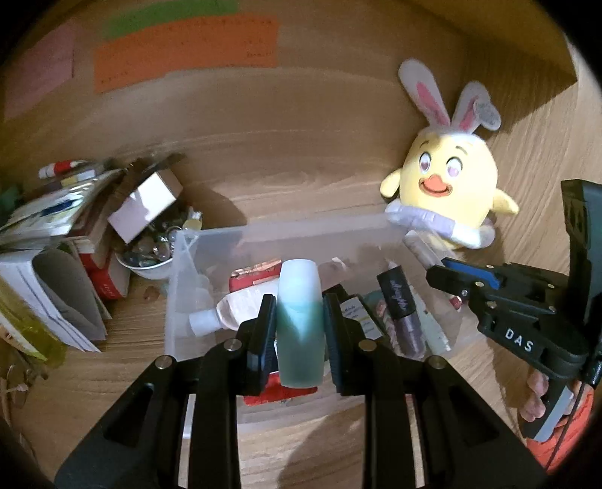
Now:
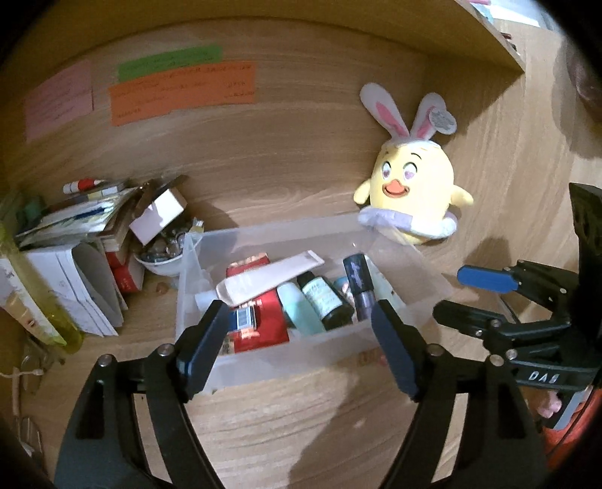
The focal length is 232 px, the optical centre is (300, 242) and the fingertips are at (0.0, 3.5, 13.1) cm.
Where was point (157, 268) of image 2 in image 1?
[142, 272]
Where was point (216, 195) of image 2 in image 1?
[220, 178]
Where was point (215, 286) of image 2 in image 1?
[215, 303]
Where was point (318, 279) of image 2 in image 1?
[353, 300]
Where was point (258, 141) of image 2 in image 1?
[275, 114]
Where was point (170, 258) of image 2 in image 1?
[157, 261]
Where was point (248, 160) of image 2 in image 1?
[261, 136]
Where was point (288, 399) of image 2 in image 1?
[305, 443]
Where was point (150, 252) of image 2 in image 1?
[134, 252]
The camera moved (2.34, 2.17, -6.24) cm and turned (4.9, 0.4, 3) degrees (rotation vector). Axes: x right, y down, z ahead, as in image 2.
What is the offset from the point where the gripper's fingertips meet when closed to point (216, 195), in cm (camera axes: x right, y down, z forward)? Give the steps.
Same point in image 1: (220, 178)
Lens distortion: small
Corrected for the turn = (220, 178) rotated by (-4.9, -0.4, -3) degrees = (217, 203)
Disparity in y = 203 - 195 = 8 px, too small to triangulate
Depth by eye ≈ 33.4 cm
Right of the camera ≈ -12.8 cm
Down from the camera ≈ -7.3 cm
From the fingertips = (right, down, depth) - fingertips = (-12.8, -7.3, 33.4) - (0.0, 3.5, 13.1) = (-12.8, -10.8, 20.3) cm
Between the fingers? no
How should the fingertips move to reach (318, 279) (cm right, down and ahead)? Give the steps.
Same point in image 1: (353, 300)
Lens distortion: small
Corrected for the turn = (353, 300) rotated by (-4.9, -0.4, -3) degrees = (356, 319)
Disparity in y = 319 - 279 = 40 px
Pixels from centre = 319 - 242 = 77 px
Depth = (focal length * move down - pixels from centre * move ahead) / disparity = (232 * 2.17 - 77 * (-6.24)) / 40 = (503.44 - (-480.48)) / 40 = 983.92 / 40 = 24.6 cm
Right of the camera = (x - centre x) * depth / focal length = (318 - 300) * 24.6 / 232 = 1.9 cm
Down from the camera = (y - centre y) * depth / focal length = (279 - 242) * 24.6 / 232 = 3.9 cm
From the fingertips = (right, down, depth) - fingertips = (1.9, 3.9, 24.6) - (0.0, 3.5, 13.1) = (1.9, 0.4, 11.5) cm
Between the fingers? no
